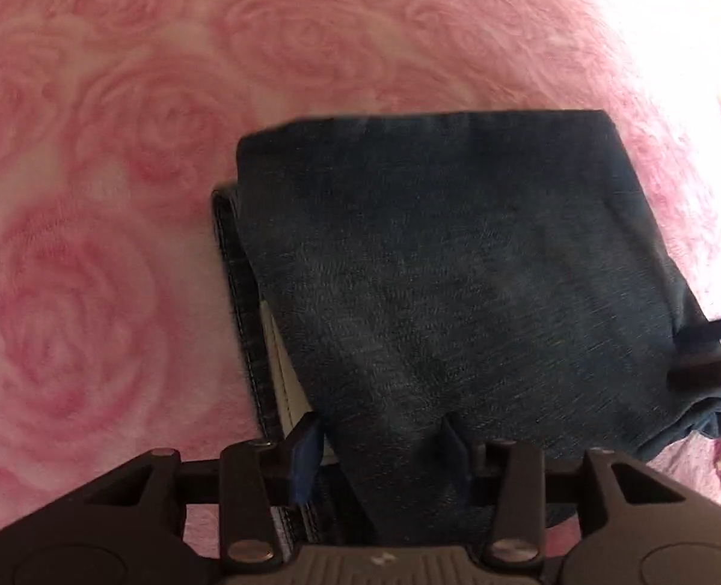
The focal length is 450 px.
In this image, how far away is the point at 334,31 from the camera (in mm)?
269

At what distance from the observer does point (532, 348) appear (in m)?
0.198

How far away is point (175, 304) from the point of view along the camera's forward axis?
0.577 ft

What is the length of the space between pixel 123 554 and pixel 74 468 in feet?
0.382

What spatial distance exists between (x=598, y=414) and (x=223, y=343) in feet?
0.611

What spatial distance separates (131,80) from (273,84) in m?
0.083

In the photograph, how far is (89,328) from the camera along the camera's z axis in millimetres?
160

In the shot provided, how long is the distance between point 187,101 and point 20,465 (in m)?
0.194

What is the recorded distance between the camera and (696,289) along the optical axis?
1.057 feet

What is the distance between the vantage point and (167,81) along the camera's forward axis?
0.697 ft

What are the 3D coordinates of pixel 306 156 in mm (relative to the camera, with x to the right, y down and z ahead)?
(-23, -57, 179)

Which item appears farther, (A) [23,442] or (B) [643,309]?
(B) [643,309]

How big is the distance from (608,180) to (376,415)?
0.230 metres

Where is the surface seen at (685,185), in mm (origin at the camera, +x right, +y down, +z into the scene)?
(353, -127, 383)

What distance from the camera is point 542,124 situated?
9.77 inches

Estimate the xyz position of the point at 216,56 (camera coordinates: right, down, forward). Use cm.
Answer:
(-8.7, -14.2, 22.9)

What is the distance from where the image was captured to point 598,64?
40.5 centimetres

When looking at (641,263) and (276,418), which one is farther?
(641,263)

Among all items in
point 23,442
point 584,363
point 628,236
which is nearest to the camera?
point 23,442

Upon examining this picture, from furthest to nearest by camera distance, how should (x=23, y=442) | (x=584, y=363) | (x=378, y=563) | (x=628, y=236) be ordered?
1. (x=628, y=236)
2. (x=584, y=363)
3. (x=23, y=442)
4. (x=378, y=563)

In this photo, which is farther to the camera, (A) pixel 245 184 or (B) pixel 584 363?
(B) pixel 584 363

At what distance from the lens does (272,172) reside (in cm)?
17.3

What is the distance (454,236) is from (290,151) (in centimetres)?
8.3
